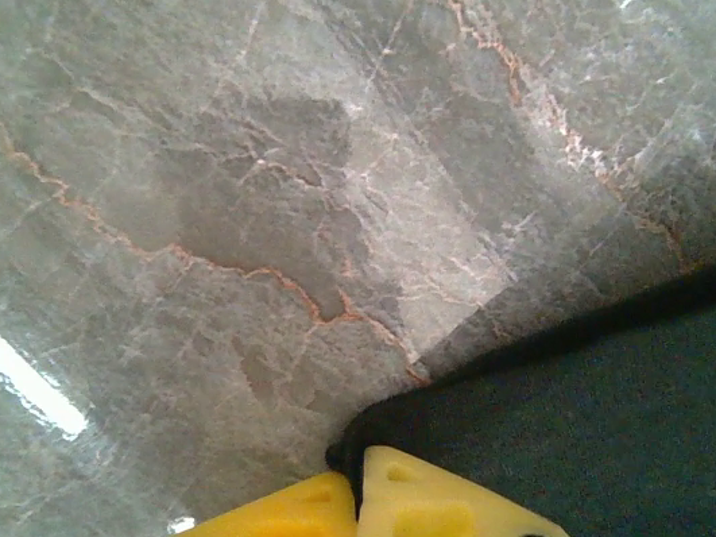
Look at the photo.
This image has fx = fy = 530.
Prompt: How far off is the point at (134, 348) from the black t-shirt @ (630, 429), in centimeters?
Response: ~9.0 centimeters

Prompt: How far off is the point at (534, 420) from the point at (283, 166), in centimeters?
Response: ~6.3 centimeters

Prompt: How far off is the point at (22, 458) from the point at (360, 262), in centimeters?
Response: ~6.3 centimeters

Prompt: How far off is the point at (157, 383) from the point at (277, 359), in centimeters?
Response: ~2.0 centimeters

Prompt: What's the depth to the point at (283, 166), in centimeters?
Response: ~8.2 centimeters

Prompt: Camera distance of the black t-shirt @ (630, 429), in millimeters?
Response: ~100 millimeters

